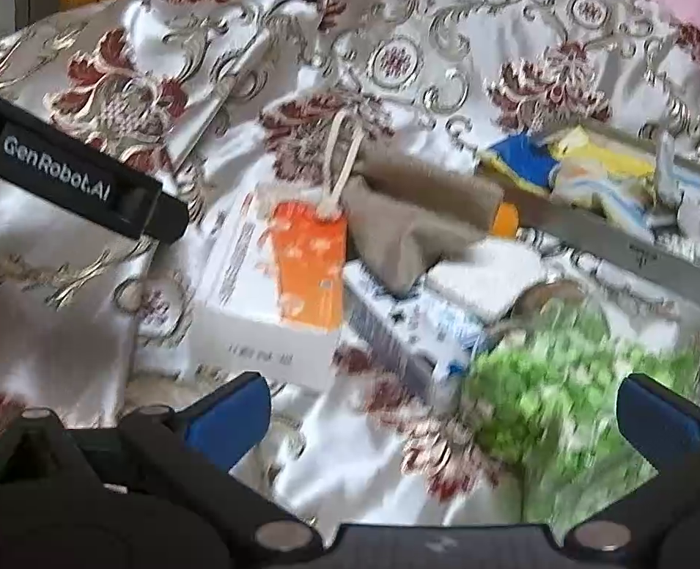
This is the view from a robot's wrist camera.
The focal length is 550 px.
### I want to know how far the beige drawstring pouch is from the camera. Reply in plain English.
The depth of the beige drawstring pouch is 332 mm.

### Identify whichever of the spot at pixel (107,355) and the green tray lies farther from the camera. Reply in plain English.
I can't see the green tray here.

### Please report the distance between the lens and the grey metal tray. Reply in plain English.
The distance between the lens and the grey metal tray is 373 mm.

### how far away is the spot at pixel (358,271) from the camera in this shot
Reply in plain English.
The spot at pixel (358,271) sits 350 mm from the camera.

